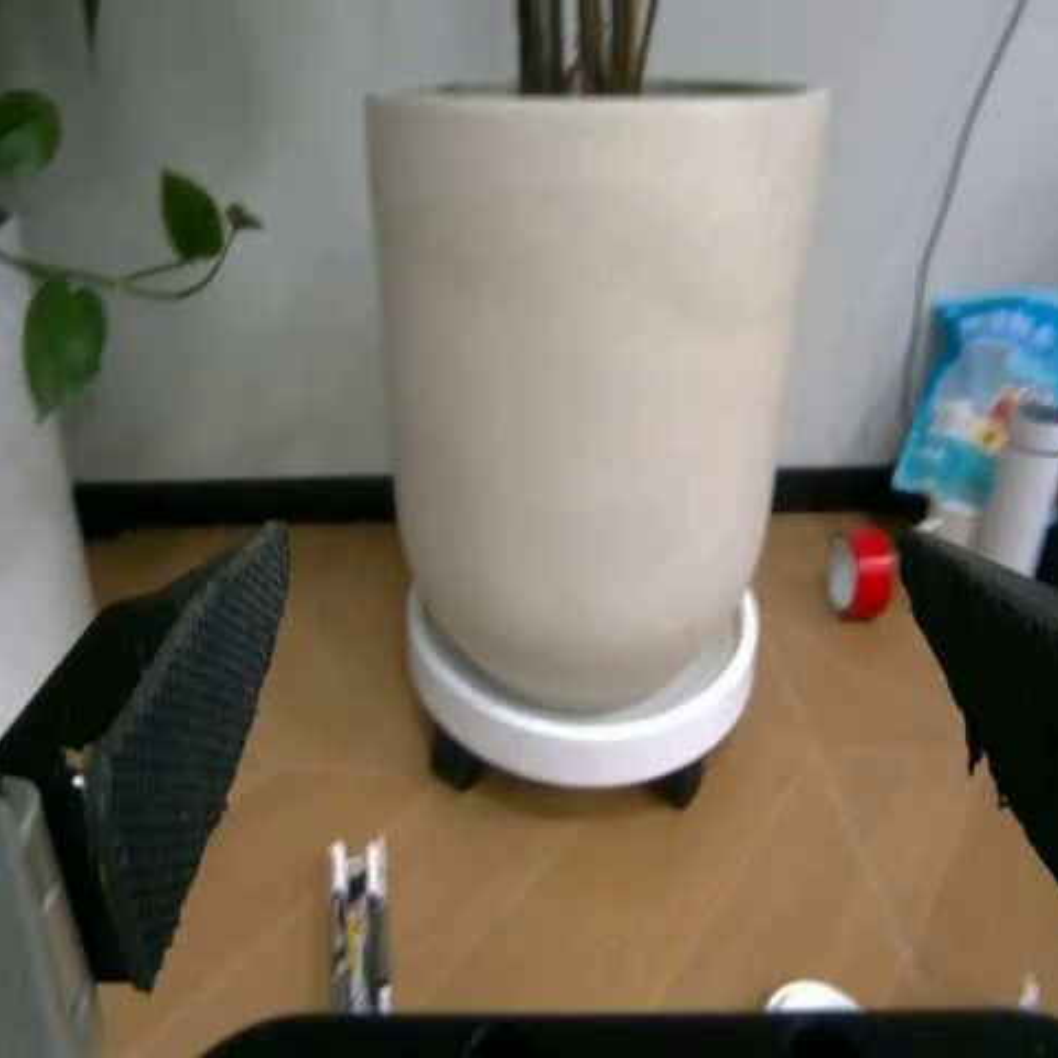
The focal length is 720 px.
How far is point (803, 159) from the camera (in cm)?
54.6
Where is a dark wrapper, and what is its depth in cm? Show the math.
Pixel: (355, 929)
Endpoints: (331, 927), (386, 925)
Span in the image = √((386 - 331)² + (927 - 925)²) = 55 px
Actual span ≈ 4.7 cm
Depth = focal length · actual span / span in the image = 720 · 4.7 / 55 = 61.5 cm
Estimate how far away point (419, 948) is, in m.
0.638
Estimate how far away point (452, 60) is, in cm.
95.9
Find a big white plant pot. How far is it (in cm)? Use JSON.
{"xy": [589, 375], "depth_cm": 54.3}
